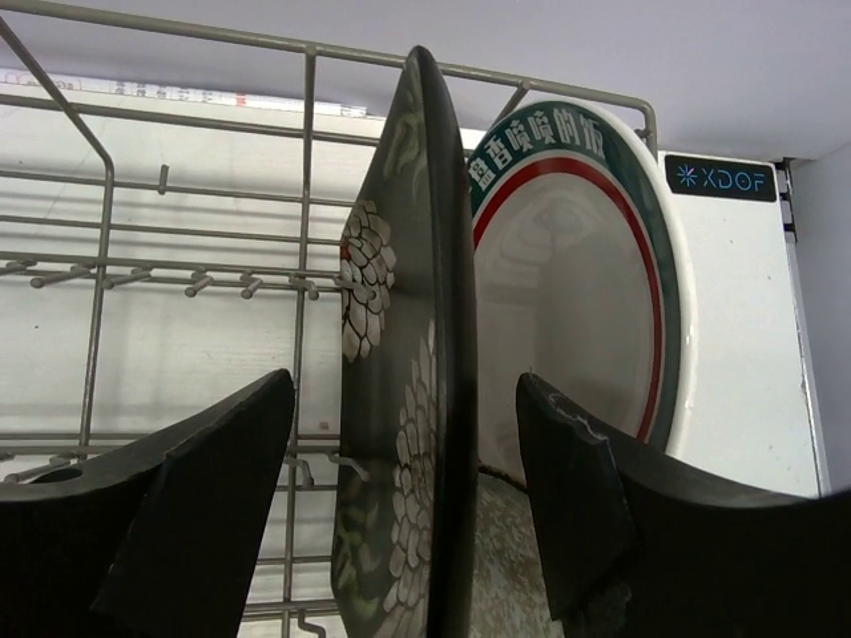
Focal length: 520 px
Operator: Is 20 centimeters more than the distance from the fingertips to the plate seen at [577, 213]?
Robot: yes
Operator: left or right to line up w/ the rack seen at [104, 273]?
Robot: left
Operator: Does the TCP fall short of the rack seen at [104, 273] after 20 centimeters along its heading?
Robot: no
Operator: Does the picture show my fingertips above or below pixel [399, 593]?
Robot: above
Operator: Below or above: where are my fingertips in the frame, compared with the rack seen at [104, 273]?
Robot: below
